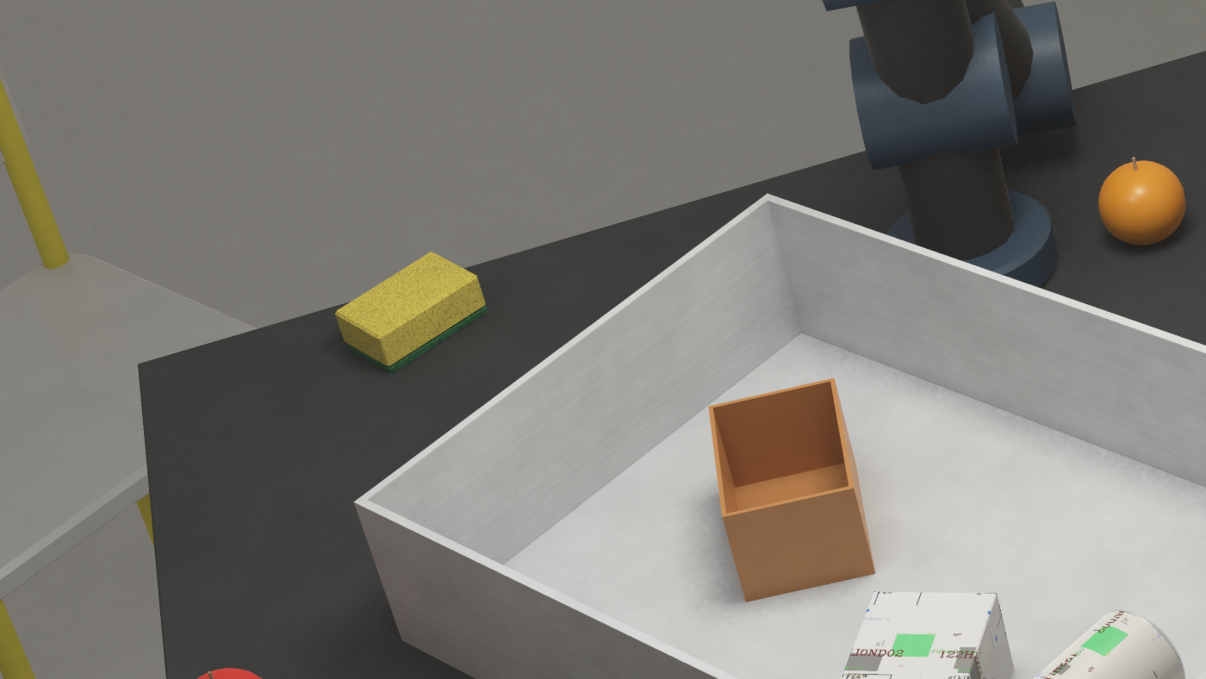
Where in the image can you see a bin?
[785,467]

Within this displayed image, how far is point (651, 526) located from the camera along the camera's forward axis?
2.497 meters

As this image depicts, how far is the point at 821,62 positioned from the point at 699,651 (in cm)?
242.5

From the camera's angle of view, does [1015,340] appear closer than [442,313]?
Yes

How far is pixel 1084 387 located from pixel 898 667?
30.3cm

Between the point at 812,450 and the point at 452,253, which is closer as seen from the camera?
the point at 812,450

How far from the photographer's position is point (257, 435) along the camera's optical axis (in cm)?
271.2

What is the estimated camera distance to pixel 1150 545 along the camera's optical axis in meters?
2.351

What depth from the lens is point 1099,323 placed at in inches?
93.45

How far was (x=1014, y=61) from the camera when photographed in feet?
8.680

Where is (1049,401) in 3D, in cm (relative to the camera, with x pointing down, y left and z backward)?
(4.2, -30.3, -246.4)

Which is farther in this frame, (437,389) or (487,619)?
(437,389)

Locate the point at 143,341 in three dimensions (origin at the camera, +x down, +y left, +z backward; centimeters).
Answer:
(0.2, 46.3, -366.5)

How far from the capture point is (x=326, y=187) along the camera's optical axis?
15.626 feet

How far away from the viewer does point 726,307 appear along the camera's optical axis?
2.583 meters

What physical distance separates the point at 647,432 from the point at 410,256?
2034mm

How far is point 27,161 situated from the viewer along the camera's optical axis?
12.340 ft

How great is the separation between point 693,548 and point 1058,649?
291mm
